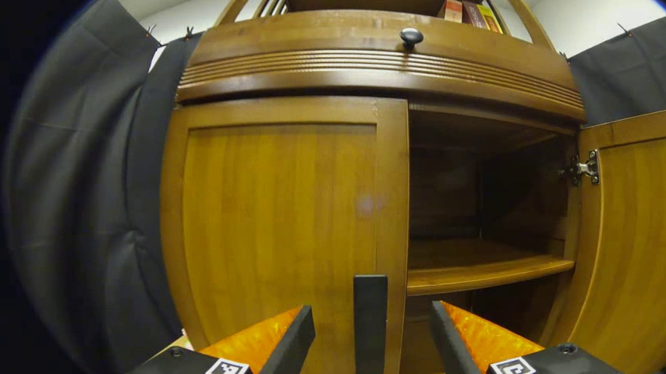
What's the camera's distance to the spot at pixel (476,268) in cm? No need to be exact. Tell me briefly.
Estimated at 29 centimetres.

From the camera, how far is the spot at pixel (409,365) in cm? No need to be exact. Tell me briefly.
Somewhere near 39 centimetres.

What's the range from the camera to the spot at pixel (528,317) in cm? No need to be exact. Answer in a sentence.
That's 31 centimetres.

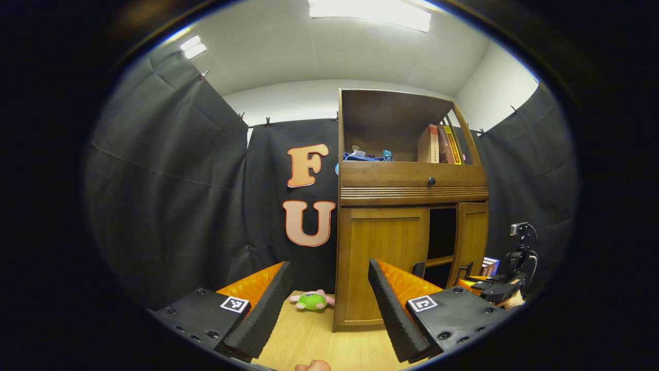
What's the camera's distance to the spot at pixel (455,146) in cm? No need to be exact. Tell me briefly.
Estimated at 64 centimetres.

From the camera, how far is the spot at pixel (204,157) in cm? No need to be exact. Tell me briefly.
Somewhere near 70 centimetres.

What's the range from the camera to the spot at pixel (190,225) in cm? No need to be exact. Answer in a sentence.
That's 55 centimetres.

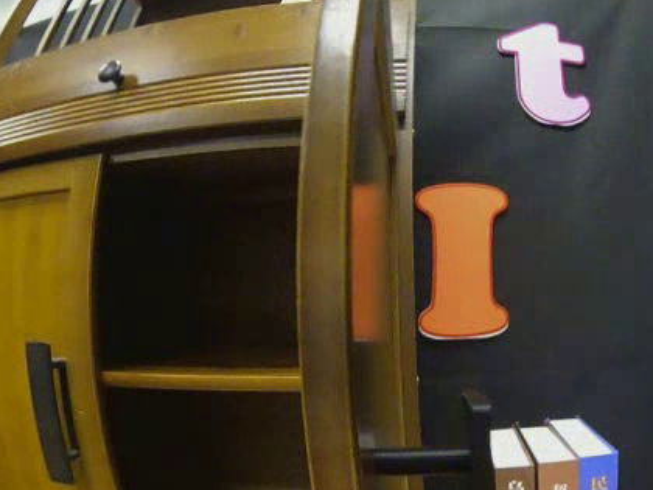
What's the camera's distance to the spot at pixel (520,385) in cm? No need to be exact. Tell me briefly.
Estimated at 89 centimetres.

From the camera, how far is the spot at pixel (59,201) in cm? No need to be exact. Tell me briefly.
Somewhere near 45 centimetres.

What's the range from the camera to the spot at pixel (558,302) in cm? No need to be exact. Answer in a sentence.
That's 90 centimetres.

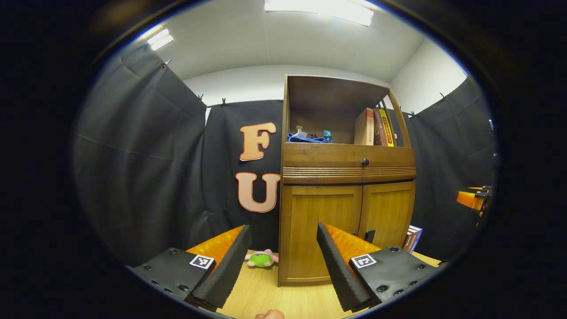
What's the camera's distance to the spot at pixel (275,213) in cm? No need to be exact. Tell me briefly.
Estimated at 99 centimetres.

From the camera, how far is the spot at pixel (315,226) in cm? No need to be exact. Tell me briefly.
Somewhere near 44 centimetres.

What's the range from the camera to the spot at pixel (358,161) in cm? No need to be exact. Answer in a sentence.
That's 47 centimetres.

